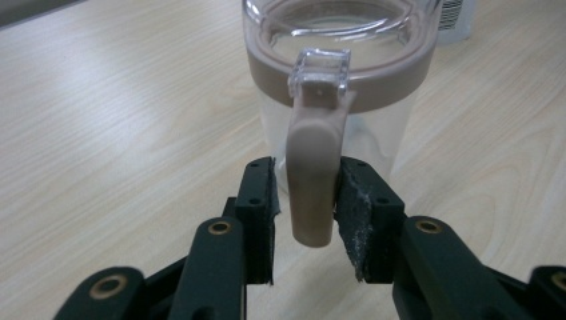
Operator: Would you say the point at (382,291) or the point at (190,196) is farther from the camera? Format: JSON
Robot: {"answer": "point at (190,196)"}
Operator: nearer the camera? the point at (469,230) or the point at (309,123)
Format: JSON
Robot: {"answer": "point at (309,123)"}
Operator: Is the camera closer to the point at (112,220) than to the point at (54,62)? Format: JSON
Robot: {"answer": true}
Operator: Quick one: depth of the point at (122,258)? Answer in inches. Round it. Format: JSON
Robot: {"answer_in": 6}
